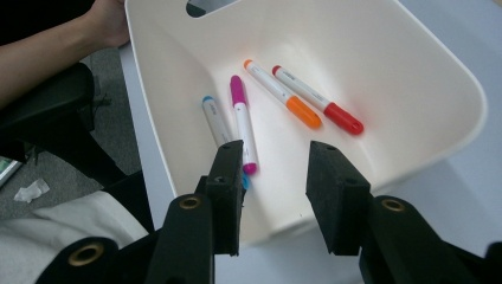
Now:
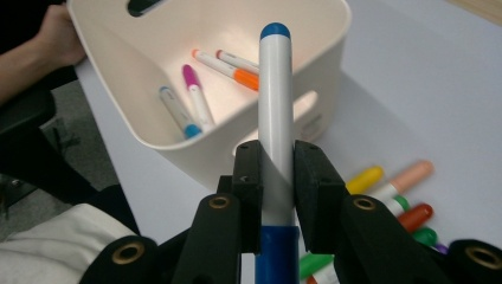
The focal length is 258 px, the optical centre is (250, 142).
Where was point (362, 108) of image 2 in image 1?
[431, 175]
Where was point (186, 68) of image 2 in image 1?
[235, 80]
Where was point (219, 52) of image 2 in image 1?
[276, 69]
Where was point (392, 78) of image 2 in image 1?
[476, 146]
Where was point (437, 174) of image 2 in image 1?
out of view
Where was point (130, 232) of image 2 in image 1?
[147, 236]
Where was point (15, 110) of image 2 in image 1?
[54, 90]
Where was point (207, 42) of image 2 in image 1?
[264, 52]
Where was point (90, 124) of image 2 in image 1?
[123, 88]
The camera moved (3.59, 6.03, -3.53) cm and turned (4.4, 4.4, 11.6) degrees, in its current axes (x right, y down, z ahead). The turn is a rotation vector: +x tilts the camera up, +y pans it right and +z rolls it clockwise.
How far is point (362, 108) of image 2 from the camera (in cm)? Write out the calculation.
In image 1: (431, 175)
Lens distortion: small
Corrected for the turn = (431, 175) rotated by (-4.4, -4.4, -11.6) degrees = (409, 159)
Shift in y = 159 - 108 = 51 px
Pixels from centre = 159 - 142 = 17 px
Depth = (focal length * move down - pixels from centre * move ahead) / shift = (258 * 6.03 - 17 * (-3.53)) / 51 = (1555.74 - (-60.01)) / 51 = 1615.75 / 51 = 31.7 cm
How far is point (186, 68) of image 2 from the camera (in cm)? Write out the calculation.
In image 1: (235, 80)
Lens distortion: small
Corrected for the turn = (235, 80) rotated by (-4.4, -4.4, -11.6) degrees = (205, 106)
Shift in y = 106 - 68 = 38 px
Pixels from centre = 106 - 142 = -36 px
Depth = (focal length * move down - pixels from centre * move ahead) / shift = (258 * 6.03 - (-36) * (-3.53)) / 38 = (1555.74 - 127.08) / 38 = 1428.66 / 38 = 37.6 cm
